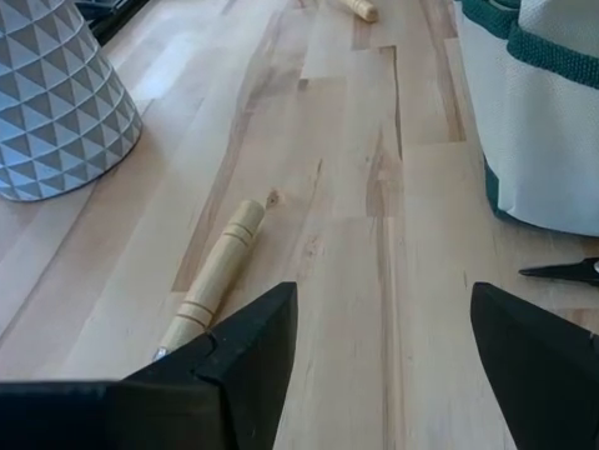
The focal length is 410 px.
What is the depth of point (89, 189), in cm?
30.2
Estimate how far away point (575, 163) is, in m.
0.159
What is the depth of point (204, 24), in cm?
49.4
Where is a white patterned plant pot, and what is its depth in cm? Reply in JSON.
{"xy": [44, 119], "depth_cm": 26.6}
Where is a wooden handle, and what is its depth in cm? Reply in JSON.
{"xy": [191, 320], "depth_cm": 19.3}
